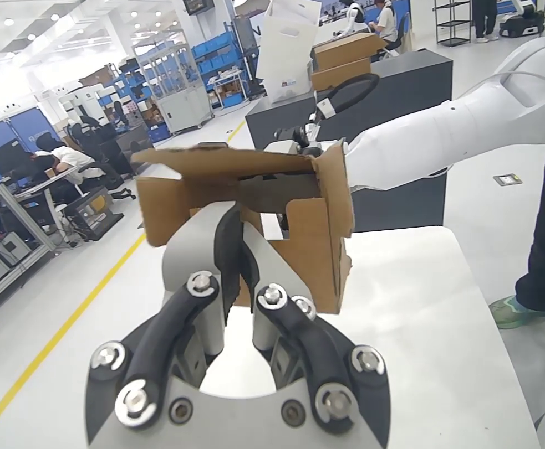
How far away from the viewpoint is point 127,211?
9.933ft

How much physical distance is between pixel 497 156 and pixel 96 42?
29.040ft

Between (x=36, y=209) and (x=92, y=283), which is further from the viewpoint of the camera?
(x=36, y=209)

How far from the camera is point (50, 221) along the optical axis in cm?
256.9

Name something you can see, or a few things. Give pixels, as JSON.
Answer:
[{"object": "carton", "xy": [224, 174]}]

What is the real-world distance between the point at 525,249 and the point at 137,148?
15.395ft

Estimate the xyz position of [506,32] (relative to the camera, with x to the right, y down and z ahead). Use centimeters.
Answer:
(428.9, -350.4, 490.0)

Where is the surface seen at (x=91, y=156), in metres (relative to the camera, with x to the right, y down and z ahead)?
(-2.308, -0.875, 3.100)

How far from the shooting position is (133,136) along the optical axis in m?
4.176

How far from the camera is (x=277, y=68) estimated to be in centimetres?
107.2

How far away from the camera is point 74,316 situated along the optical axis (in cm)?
169.7

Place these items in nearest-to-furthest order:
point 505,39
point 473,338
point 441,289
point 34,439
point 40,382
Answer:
point 473,338 → point 441,289 → point 34,439 → point 40,382 → point 505,39

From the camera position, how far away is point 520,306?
103.6 centimetres

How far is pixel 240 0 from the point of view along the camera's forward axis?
675.7 centimetres

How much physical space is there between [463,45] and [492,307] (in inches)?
234.04

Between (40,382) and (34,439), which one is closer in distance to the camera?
(34,439)

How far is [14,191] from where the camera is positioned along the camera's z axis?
2.330 meters

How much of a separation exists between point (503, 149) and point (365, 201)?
150.1 cm
